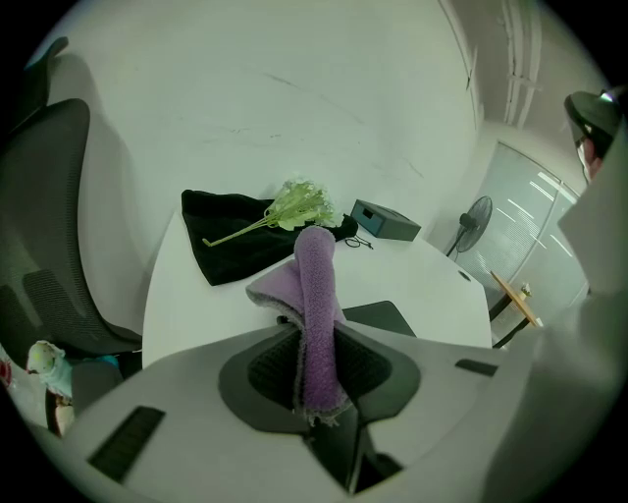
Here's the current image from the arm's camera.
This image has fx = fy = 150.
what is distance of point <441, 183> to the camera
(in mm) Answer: 1016 mm
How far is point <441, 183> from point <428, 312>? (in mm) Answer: 1444 mm
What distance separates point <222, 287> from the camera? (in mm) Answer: 145 mm
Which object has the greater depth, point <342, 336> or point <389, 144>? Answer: point <389, 144>
